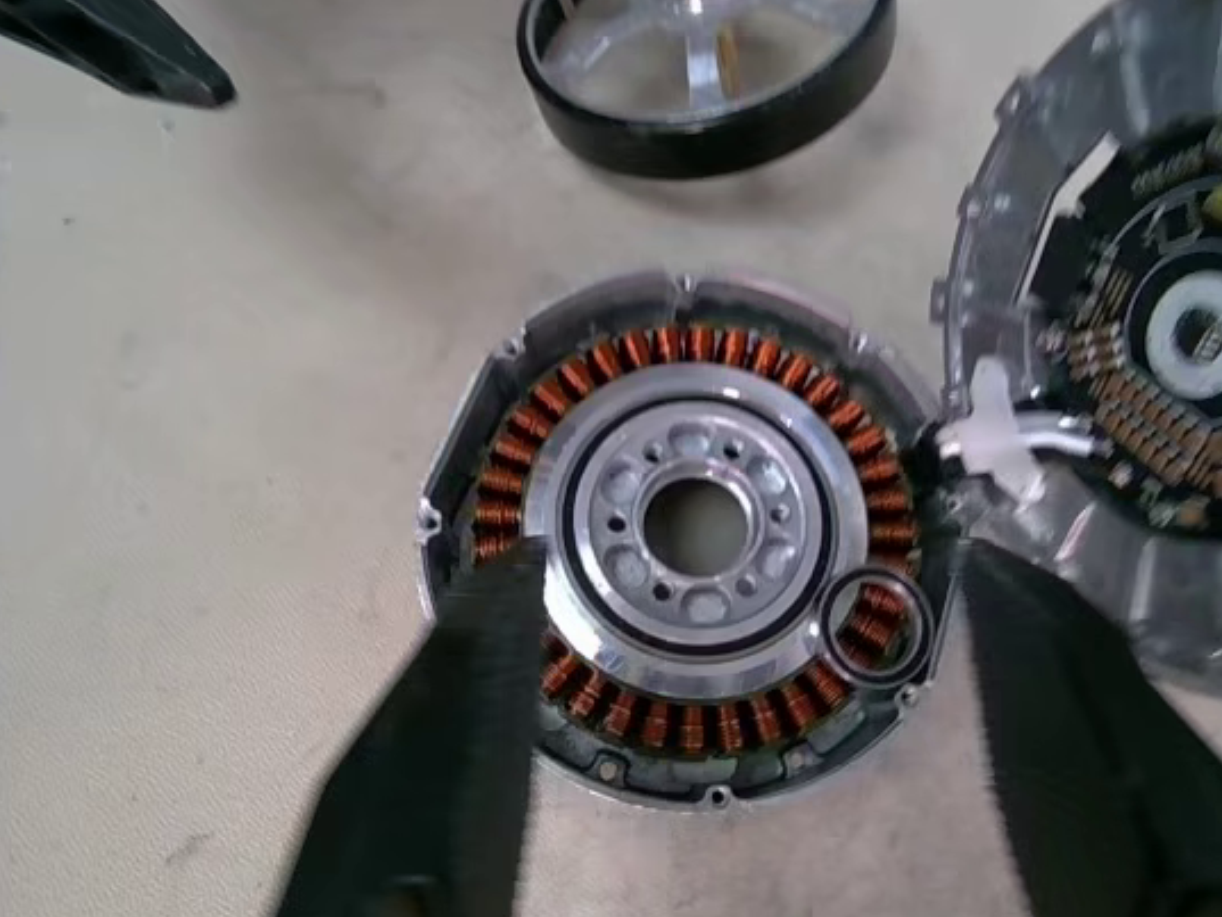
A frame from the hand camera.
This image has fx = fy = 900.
Operator: Of the two, the rotor and the housing, which one is farther back?
Robot: The rotor.
Operator: How wide is the housing, so I know how far to open the claw?
Robot: 3.3 in.
